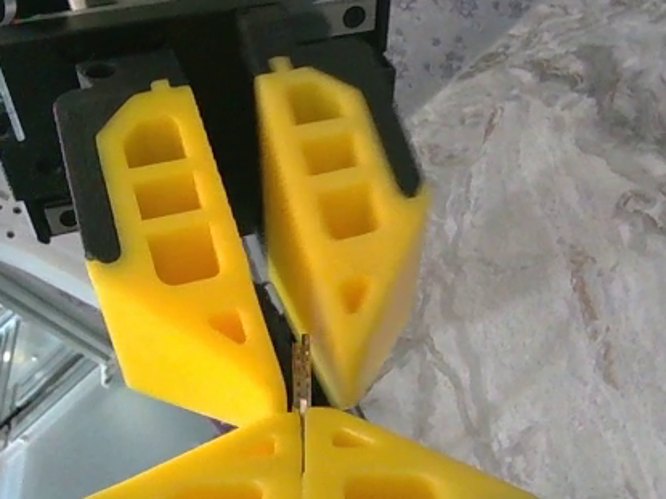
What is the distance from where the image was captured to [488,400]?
47.6 centimetres

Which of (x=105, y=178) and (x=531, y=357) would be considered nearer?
(x=105, y=178)

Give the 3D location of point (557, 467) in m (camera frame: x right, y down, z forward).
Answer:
(0.143, 0.139, 0.418)

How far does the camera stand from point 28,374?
96.2 cm

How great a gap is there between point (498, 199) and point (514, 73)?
0.580ft

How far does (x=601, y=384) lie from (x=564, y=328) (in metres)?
0.05

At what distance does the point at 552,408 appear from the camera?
0.44 meters

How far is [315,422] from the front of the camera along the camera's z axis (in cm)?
8.6

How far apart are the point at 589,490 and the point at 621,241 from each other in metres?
0.18

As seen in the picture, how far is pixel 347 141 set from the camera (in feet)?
0.42

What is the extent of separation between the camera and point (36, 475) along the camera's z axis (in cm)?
80.8

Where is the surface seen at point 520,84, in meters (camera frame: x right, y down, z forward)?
(0.197, -0.175, 0.660)

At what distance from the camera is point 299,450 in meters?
0.08

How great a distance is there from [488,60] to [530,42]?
0.05 metres

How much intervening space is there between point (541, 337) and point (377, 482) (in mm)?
433

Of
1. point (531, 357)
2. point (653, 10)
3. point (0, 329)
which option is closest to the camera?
point (531, 357)

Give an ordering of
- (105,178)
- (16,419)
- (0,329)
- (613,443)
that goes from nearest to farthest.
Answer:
(105,178), (613,443), (16,419), (0,329)

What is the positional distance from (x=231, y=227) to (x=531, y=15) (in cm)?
70.7

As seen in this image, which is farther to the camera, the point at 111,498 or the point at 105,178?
the point at 105,178

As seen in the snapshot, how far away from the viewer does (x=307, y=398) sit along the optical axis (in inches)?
4.07

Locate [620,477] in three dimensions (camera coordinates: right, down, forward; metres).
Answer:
(0.171, 0.135, 0.392)

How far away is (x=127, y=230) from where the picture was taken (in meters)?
0.11

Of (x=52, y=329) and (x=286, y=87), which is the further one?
(x=52, y=329)
